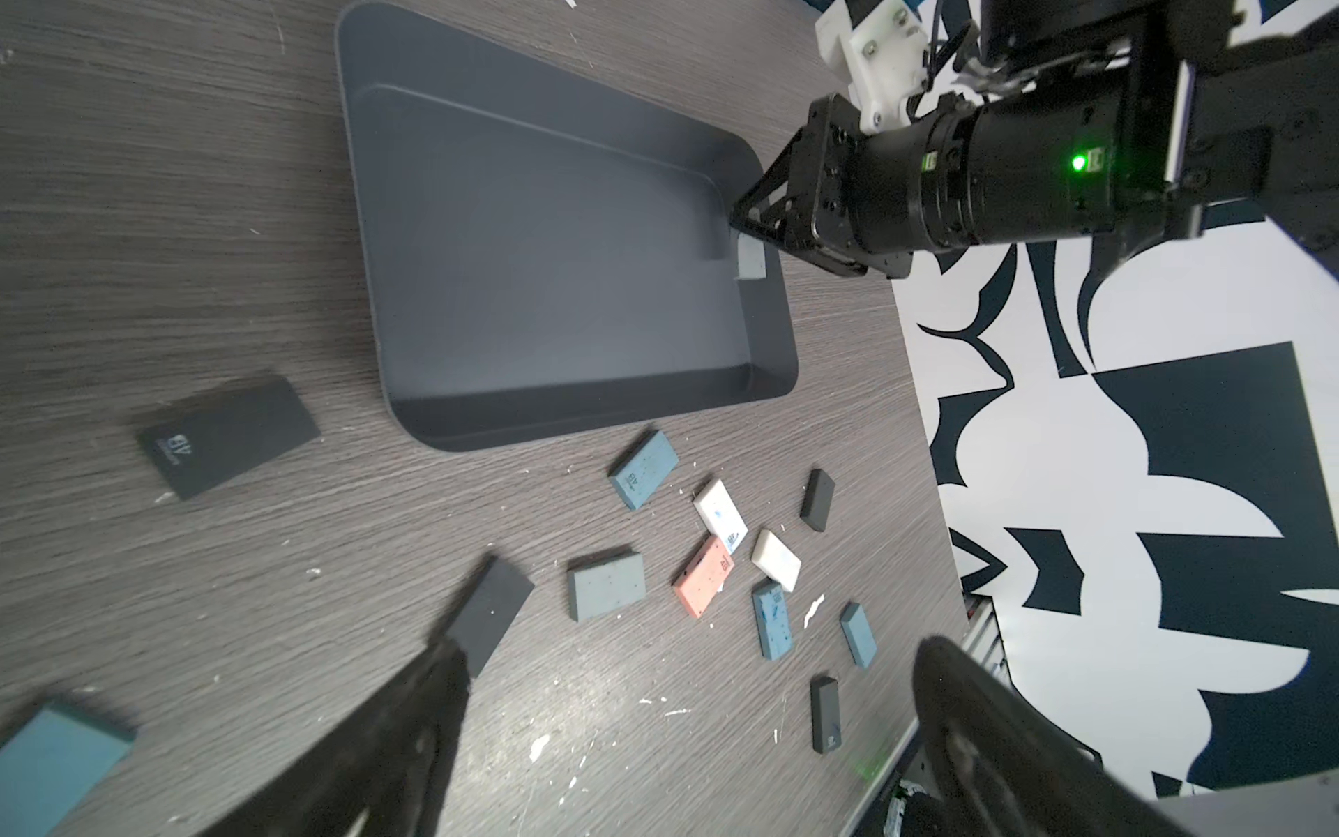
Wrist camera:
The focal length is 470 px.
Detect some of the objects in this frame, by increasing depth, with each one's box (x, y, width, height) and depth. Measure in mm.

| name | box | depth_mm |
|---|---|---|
| black eraser | [137, 377, 182, 122] | 177 |
| black eraser | [446, 557, 88, 121] | 219 |
| gray eraser | [568, 553, 78, 70] | 262 |
| gray plastic tray | [336, 3, 462, 448] | 279 |
| blue eraser | [609, 431, 70, 80] | 287 |
| pink eraser | [673, 536, 61, 82] | 311 |
| white eraser | [693, 478, 55, 75] | 330 |
| blue eraser | [752, 582, 41, 79] | 347 |
| white eraser | [752, 529, 49, 64] | 356 |
| black eraser | [811, 676, 31, 78] | 373 |
| black eraser | [800, 469, 35, 63] | 409 |
| blue eraser | [840, 602, 37, 67] | 420 |

